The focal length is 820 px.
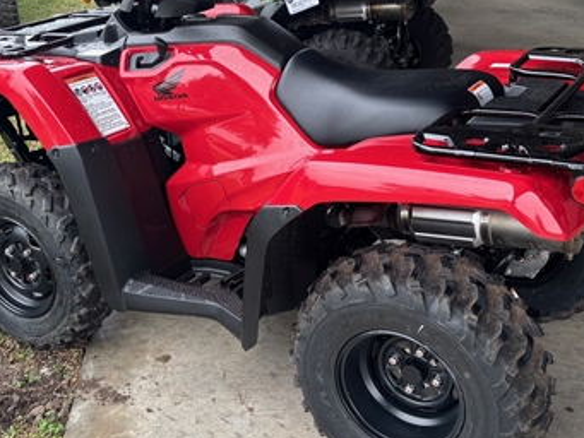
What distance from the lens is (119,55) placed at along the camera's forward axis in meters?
2.72

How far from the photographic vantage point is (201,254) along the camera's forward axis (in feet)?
9.27

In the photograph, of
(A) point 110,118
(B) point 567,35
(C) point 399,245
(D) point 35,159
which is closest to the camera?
(C) point 399,245

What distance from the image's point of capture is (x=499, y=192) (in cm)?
190

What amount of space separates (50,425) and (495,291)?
144 centimetres

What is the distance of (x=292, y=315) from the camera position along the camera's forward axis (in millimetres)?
3151

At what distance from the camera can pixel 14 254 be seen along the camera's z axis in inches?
115

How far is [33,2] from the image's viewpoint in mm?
9161

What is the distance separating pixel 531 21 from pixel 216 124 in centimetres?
623

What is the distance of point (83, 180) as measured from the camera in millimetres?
2496

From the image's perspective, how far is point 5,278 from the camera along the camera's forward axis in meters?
3.00

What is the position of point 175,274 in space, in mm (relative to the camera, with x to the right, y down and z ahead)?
(-391, 186, 2749)

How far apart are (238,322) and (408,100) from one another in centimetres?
82

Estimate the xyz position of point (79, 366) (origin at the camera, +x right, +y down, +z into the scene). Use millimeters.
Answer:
(-740, 514, 2859)

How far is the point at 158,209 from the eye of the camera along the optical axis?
2723 mm

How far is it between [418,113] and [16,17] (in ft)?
20.3

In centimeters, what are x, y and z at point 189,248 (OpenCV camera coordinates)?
(-36, 10, 283)

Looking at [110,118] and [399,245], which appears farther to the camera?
[110,118]

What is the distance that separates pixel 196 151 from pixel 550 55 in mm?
1179

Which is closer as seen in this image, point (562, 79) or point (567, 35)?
point (562, 79)

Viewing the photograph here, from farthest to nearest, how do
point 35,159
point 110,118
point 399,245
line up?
point 35,159
point 110,118
point 399,245

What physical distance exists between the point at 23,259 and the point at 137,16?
96 cm

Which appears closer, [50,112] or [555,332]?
[50,112]
